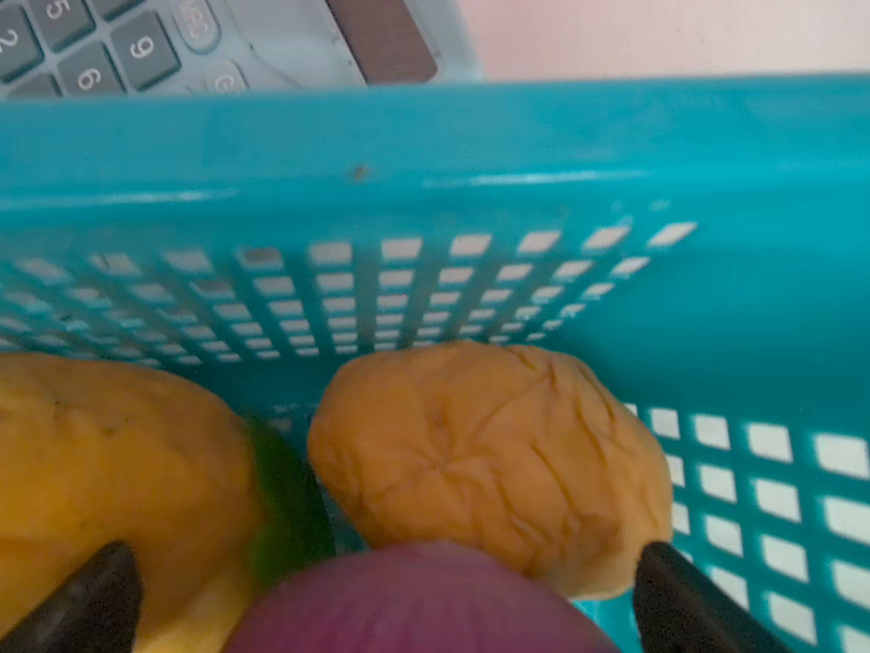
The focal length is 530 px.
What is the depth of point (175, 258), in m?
0.077
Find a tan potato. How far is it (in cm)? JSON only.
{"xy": [472, 443], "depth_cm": 10.6}
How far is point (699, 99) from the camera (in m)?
0.069
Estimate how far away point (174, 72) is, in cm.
15.0
